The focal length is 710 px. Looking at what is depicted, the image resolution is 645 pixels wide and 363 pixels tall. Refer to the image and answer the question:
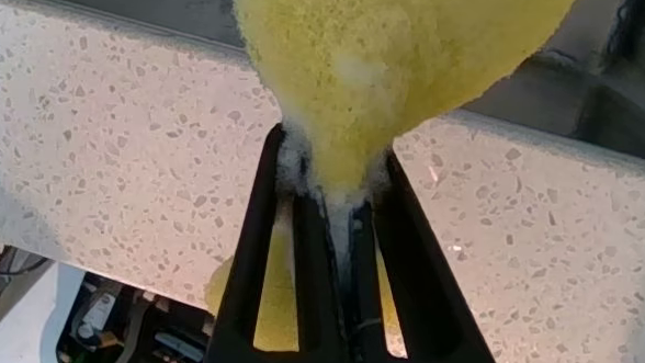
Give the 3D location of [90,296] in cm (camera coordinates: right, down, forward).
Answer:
(-34.6, 17.1, 102.2)

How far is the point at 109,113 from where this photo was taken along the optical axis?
26.7 centimetres

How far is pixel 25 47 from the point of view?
0.26 m

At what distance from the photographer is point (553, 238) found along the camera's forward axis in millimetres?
261

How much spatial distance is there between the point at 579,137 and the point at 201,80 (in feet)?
0.47

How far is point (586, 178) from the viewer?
0.836 feet

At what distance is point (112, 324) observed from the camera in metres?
1.03

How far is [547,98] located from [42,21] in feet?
0.82

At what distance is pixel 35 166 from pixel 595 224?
0.21 m

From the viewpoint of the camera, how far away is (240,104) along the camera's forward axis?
0.850ft

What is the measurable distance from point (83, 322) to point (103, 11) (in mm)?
862

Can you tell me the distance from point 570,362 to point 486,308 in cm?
3.7

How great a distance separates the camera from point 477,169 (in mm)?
258

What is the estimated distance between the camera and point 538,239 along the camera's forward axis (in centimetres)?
26.2

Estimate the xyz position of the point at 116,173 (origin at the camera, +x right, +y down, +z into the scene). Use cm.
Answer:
(-8.2, -0.3, 27.3)

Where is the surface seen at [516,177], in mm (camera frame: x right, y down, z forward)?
(67, -1, 257)

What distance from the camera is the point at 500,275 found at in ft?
0.87
